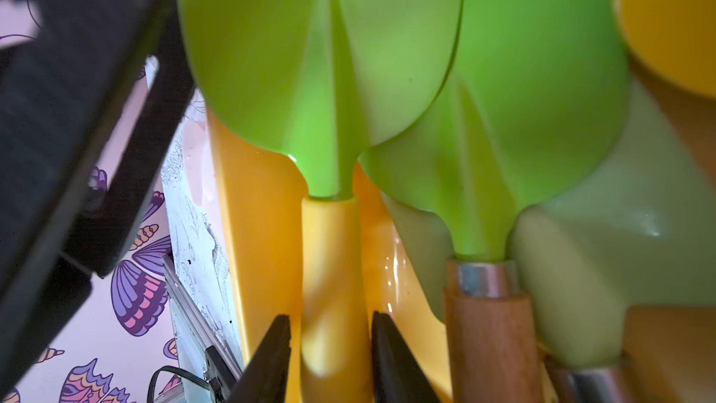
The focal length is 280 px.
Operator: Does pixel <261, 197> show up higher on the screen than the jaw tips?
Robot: Yes.
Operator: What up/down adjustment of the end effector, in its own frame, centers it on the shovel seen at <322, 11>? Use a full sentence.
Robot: The up/down move of the end effector in its own frame that lines it up with the shovel seen at <322, 11> is 8.9 centimetres up.
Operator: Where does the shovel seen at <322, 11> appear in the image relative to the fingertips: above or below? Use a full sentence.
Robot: In the image, the shovel seen at <322, 11> is above the fingertips.
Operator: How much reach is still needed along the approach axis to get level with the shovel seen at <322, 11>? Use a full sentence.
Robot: The along-axis distance from the fingertips to the shovel seen at <322, 11> works out to 2.1 centimetres.
